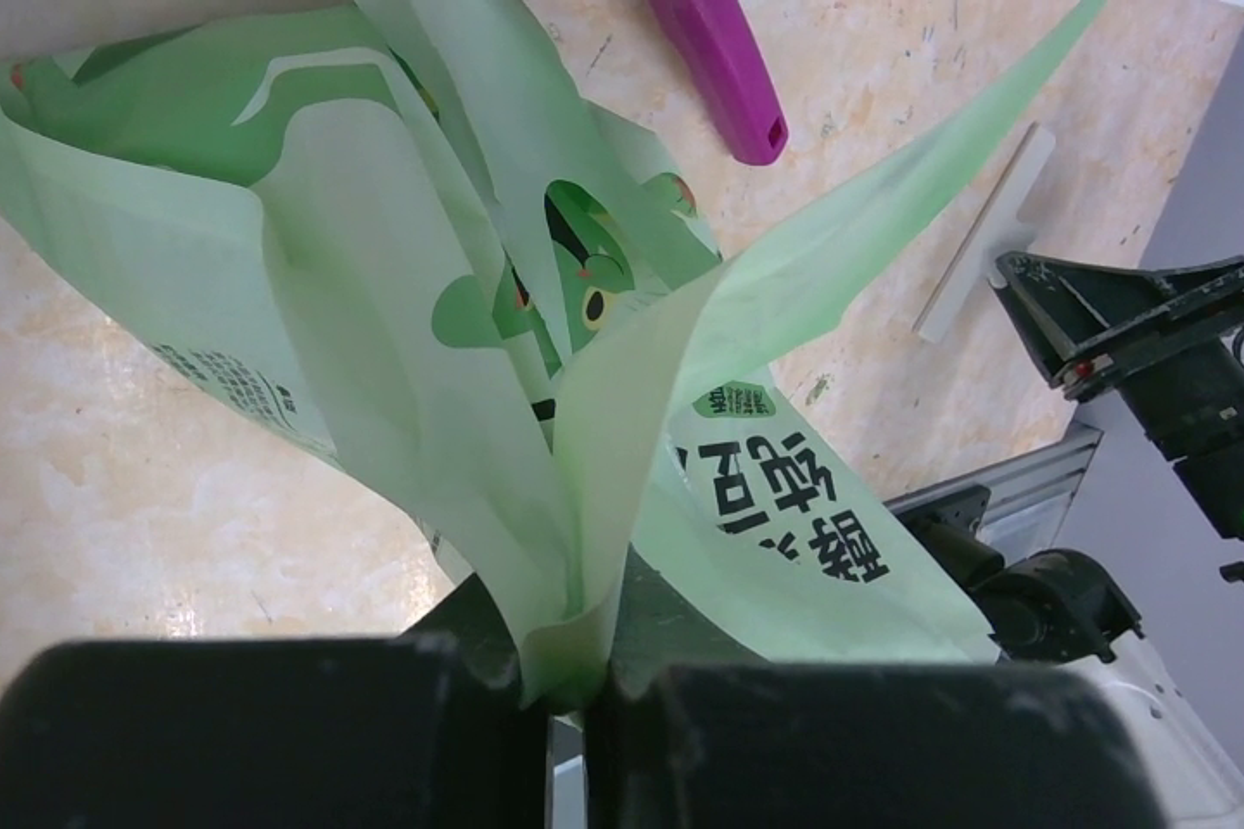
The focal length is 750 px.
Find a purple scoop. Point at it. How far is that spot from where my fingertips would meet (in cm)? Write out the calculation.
Where the fingertips would meet: at (570, 511), depth ≈ 14.9 cm
Purple scoop: at (754, 113), depth ≈ 31.1 cm
Ahead = object depth - fingertip depth = 31.1 - 14.9 = 16.2 cm
Right of the fingertips ≈ 7.7 cm
Down from the fingertips ≈ -14.5 cm
Straight-line distance = sqrt(ahead^2 + right^2 + down^2) = sqrt(16.2^2 + 7.7^2 + (-14.5)^2) = 23.1 cm
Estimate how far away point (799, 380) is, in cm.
45.3
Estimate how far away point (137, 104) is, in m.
0.177
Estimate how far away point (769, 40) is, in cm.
33.4
